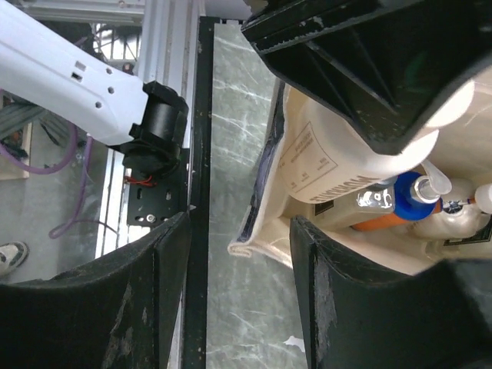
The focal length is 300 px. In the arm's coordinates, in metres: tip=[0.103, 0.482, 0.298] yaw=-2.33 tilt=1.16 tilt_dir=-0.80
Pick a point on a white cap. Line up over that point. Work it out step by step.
White cap: at (480, 192)
Where the gripper would land: (243, 222)
Error right in the picture ≈ 0.251 m
Error up in the picture ≈ 0.049 m
Picture right, in the arm's axes = (cos(yaw), sin(yaw)) = (cos(-2.33), sin(-2.33)) = (-0.688, -0.725)
Picture up, in the arm's axes = (-sin(yaw), cos(yaw)) = (0.725, -0.688)
Move = error right × picture right + error up × picture up = 0.251 × (-0.688, -0.725) + 0.049 × (0.725, -0.688) = (-0.137, -0.216) m
New position = tip + move = (0.103, 0.482) + (-0.137, -0.216) = (-0.034, 0.266) m
Distance to move = √((-0.137)² + (-0.216)²) = 0.256 m
Lined up before moving (within 0.02 m)? 0.256 ≥ 0.02, so no
